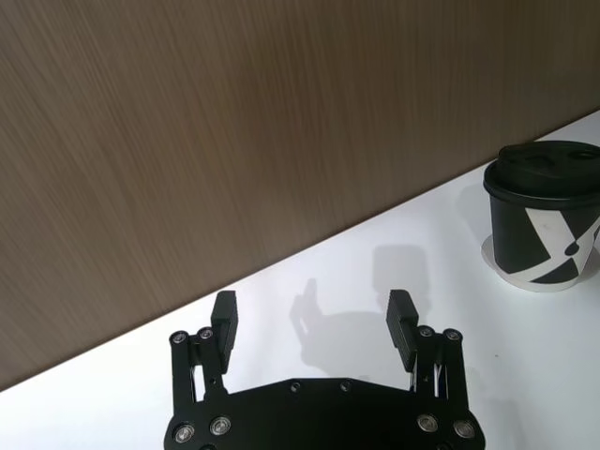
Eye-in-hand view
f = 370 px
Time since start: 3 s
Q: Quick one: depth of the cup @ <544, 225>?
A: About 10.3 in.
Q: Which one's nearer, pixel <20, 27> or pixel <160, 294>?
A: Closer: pixel <20, 27>
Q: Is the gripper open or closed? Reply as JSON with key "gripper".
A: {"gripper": "open"}
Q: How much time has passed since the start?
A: 3 seconds have passed since the start.
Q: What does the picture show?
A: A black two-fingered gripper reaches over a white surface beside a wood-grain panel, with a lidded black and white cup at the right.
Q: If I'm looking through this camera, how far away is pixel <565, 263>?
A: Close to 10.9 in.
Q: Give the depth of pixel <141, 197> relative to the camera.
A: Around 13.0 in.
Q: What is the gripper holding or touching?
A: Nothing
